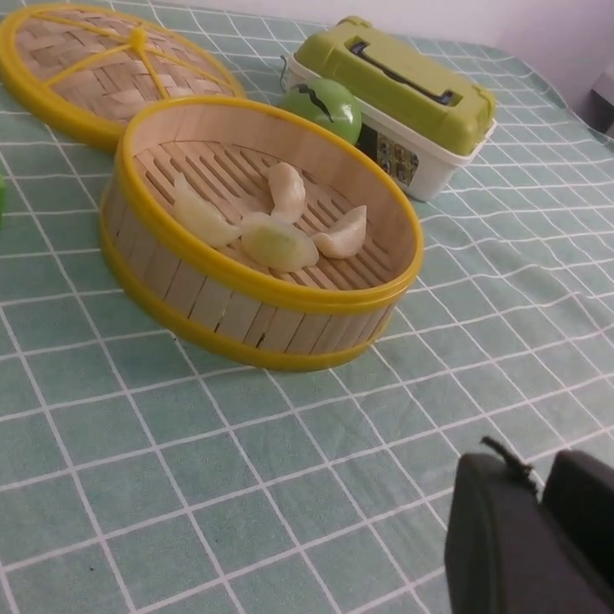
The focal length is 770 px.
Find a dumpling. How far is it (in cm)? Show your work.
Position in the image: (275, 241)
Edges: (241, 230), (316, 261)
Span in the image = √((316 − 241)² + (261 − 230)²) = 81 px
True span ≈ 5.7 cm
Depth = focal length × true span ÷ span in the image = 770 × 5.7 ÷ 81 = 54.2 cm
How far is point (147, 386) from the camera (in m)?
0.448
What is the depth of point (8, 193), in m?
0.529
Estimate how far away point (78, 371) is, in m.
0.436
